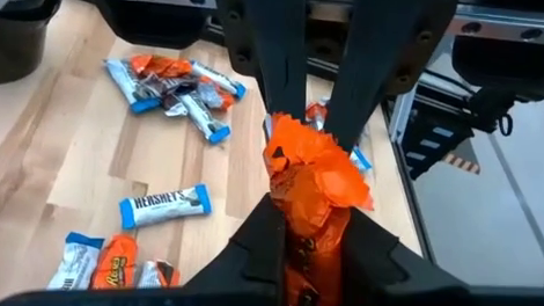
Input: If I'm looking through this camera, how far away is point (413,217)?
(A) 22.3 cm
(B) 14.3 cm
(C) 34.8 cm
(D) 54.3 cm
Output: (D)
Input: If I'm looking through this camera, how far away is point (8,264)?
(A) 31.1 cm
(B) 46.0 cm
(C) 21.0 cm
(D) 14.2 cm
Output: (A)
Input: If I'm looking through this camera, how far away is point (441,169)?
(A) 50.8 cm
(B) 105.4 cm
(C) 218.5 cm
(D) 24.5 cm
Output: (C)
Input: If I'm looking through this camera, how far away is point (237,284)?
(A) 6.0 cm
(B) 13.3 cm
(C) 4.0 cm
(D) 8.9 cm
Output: (A)
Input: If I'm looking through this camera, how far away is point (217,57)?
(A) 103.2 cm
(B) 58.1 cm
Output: (B)
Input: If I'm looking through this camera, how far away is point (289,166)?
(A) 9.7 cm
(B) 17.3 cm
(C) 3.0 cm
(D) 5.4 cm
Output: (A)
